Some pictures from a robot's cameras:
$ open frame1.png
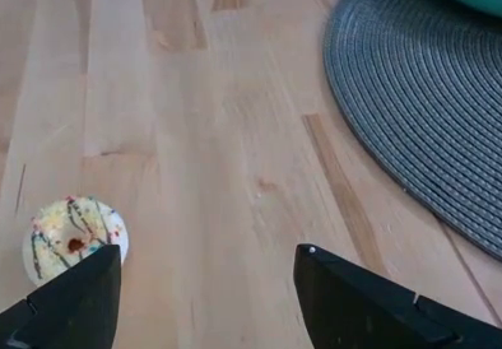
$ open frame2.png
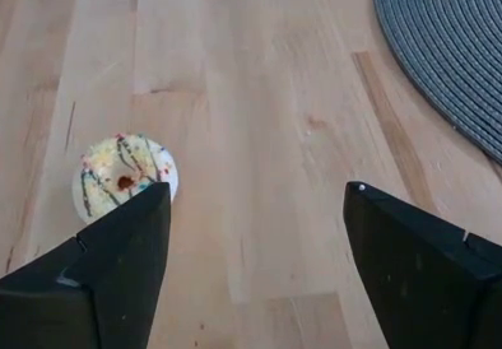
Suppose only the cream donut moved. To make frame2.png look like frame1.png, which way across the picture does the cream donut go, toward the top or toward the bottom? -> Toward the bottom
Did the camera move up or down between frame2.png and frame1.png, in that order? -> Up
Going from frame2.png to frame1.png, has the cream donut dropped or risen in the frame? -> Dropped
